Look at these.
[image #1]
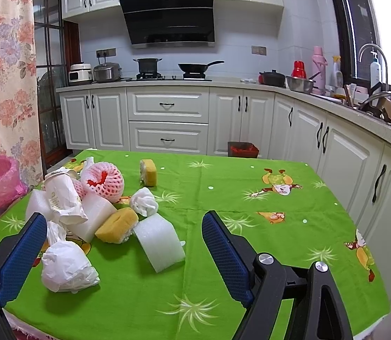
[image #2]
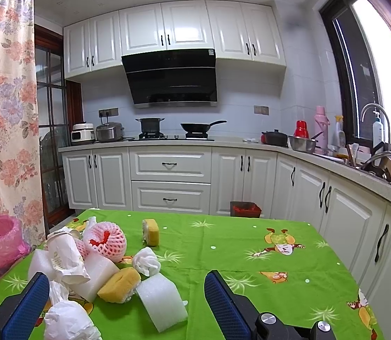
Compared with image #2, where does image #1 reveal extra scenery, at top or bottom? Bottom
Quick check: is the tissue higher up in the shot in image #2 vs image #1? No
